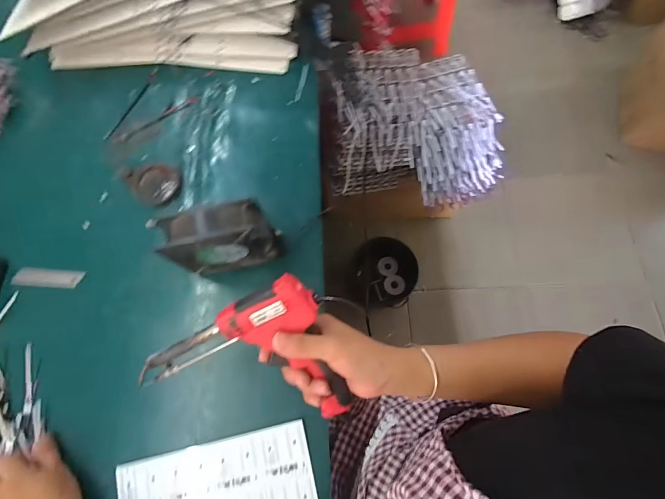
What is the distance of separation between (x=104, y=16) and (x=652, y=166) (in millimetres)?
1699

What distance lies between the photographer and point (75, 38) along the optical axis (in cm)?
55.3

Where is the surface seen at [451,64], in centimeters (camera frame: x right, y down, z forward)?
(31.5, -49.0, 93.0)

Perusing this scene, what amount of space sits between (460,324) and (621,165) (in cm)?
89.6

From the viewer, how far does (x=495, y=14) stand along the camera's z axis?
5.045 ft

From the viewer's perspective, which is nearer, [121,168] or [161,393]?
[161,393]

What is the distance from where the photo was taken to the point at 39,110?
572mm

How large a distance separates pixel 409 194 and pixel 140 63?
810 millimetres

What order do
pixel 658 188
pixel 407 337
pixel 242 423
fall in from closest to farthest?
pixel 242 423 → pixel 407 337 → pixel 658 188

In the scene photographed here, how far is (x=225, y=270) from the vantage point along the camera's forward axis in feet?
1.59

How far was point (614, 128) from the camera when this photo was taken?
1.32 m

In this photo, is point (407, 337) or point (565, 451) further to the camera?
point (407, 337)

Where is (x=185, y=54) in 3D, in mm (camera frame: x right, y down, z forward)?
(-245, -325, 584)

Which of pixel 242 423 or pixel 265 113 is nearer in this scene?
pixel 242 423

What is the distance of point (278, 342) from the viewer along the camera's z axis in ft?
1.04

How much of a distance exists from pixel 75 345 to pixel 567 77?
182.2cm

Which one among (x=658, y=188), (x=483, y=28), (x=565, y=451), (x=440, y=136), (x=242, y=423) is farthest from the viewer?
(x=483, y=28)

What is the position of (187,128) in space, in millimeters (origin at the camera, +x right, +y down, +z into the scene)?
(-230, -192, 557)

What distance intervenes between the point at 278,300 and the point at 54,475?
0.36m

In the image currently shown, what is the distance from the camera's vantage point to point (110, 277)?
501mm

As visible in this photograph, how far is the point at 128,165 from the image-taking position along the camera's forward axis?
0.53 metres

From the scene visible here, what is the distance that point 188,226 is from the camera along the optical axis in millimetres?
409

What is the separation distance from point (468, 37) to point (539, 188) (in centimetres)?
79.2
